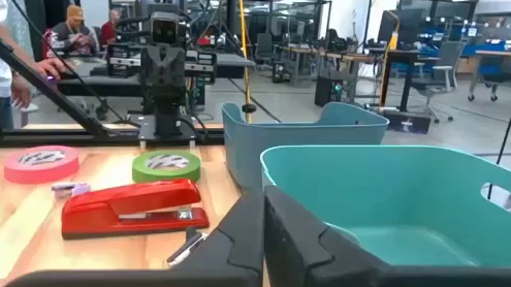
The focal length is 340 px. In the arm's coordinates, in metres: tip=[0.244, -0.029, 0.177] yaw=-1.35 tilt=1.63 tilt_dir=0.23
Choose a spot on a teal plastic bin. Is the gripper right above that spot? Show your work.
Teal plastic bin: at (394, 193)
Where the gripper would land: below the image
Error right in the image ≈ 0.214 m
Error up in the image ≈ 0.312 m
Image right, in the arm's axes = (cos(yaw), sin(yaw)) = (cos(-1.35), sin(-1.35)) = (0.219, -0.976)
Image up, in the arm's axes = (-sin(yaw), cos(yaw)) = (0.976, 0.219)
Move = error right × image right + error up × image up = 0.214 × (0.219, -0.976) + 0.312 × (0.976, 0.219) = (0.351, -0.141) m
Target = tip + move = (0.244, -0.029) + (0.351, -0.141) = (0.595, -0.170) m
Distance to move = √(0.351² + (-0.141)²) = 0.378 m
Lined up (within 0.02 m)? 0.378 ≥ 0.02, so no
